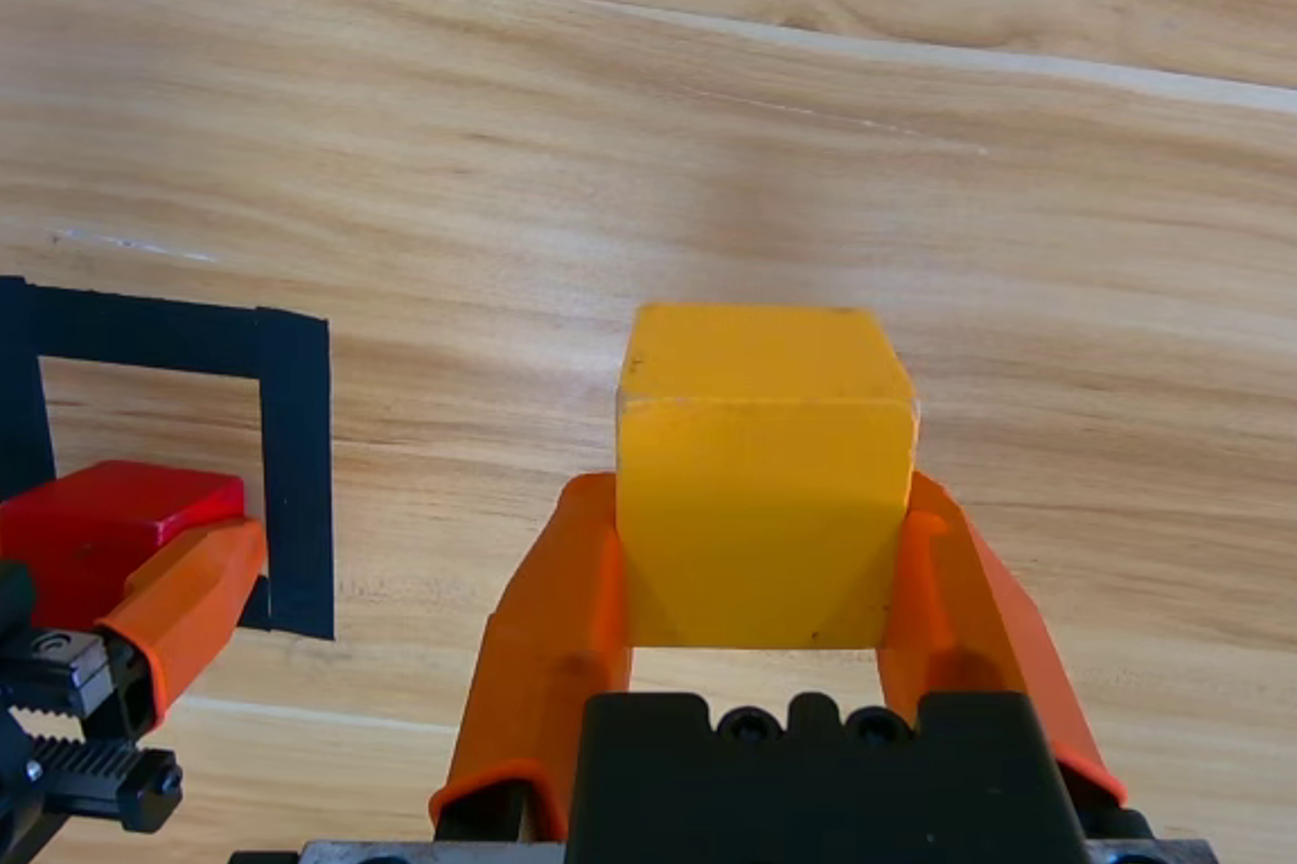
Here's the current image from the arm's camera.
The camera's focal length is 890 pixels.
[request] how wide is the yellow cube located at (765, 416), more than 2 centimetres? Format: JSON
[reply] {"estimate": true}
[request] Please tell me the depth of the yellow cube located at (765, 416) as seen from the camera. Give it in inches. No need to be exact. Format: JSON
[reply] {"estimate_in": 5}
